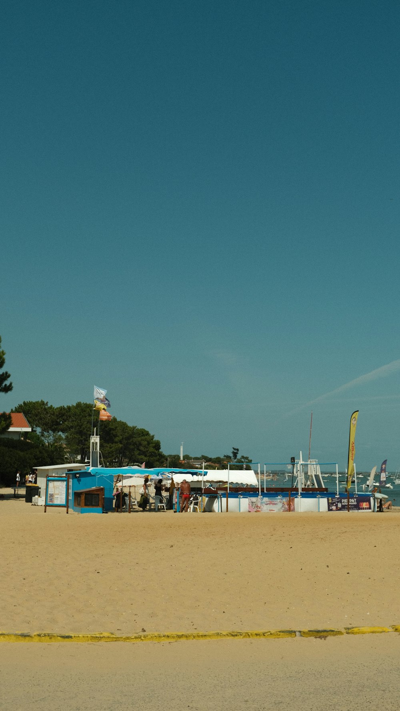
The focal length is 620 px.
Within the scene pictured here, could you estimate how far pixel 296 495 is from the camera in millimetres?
35438

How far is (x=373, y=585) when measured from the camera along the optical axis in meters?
11.4

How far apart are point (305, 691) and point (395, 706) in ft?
2.89

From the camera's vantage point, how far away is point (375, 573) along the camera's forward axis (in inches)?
495

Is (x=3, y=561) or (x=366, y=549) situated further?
(x=366, y=549)

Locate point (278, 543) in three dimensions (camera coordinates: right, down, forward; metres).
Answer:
(2.18, 5.24, 17.14)

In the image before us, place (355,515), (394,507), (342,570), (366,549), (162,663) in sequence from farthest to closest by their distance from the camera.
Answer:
1. (394,507)
2. (355,515)
3. (366,549)
4. (342,570)
5. (162,663)

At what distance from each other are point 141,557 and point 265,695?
9039mm

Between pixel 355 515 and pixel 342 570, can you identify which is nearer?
pixel 342 570

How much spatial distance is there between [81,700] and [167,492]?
39664 mm

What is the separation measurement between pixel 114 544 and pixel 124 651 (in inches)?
382

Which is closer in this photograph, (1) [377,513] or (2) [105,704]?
(2) [105,704]

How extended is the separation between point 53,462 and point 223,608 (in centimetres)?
4291

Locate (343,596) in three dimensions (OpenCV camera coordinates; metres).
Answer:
(2.44, 4.12, 10.53)

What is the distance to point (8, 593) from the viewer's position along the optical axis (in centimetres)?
1022

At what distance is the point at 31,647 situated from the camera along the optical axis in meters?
7.51

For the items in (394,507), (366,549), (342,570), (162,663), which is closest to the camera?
(162,663)

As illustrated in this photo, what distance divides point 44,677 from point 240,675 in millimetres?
2046

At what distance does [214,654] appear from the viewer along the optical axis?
7.33 m

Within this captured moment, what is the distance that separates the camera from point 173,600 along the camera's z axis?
10.1 metres

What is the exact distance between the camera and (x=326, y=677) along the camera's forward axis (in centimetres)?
646

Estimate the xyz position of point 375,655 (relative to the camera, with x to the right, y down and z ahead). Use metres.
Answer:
(2.07, 3.55, 7.29)

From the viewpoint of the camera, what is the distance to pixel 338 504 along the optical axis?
35969 mm
